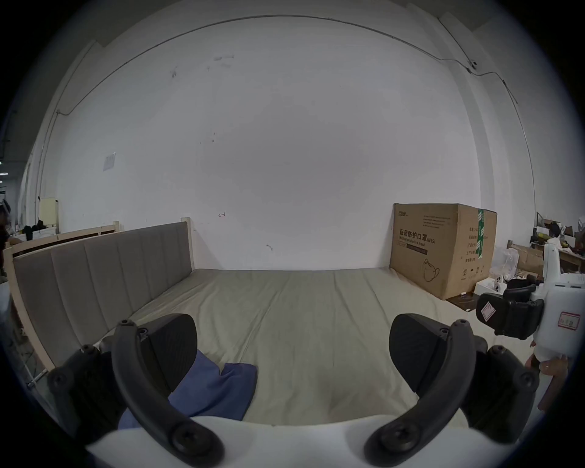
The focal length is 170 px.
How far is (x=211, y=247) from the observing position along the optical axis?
116.0cm

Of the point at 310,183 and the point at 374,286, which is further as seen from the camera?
the point at 310,183

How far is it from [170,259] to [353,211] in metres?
1.220

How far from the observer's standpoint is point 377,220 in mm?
1168

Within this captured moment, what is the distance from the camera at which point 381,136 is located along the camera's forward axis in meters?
1.055

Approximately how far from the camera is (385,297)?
2.464 ft

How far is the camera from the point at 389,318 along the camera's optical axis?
1.882 feet

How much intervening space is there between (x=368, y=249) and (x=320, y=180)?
1.988 ft

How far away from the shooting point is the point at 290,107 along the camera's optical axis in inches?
40.36

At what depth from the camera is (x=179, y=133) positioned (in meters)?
1.013

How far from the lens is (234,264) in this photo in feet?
3.890

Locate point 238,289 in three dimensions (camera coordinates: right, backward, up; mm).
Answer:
(-290, -861, -292)

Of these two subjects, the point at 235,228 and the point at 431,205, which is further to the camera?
the point at 235,228

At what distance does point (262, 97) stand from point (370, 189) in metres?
1.042

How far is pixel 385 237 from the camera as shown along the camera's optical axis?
3.906 ft

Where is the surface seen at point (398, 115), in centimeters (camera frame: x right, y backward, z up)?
(86.0, -101.5, 96.5)

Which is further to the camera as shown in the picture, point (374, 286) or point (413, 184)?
point (413, 184)

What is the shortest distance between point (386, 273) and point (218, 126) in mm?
1590

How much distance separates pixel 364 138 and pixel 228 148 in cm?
97.0

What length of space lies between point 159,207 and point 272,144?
38.90 inches

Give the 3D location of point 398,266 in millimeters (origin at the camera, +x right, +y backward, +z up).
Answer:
(769, -1108, -233)
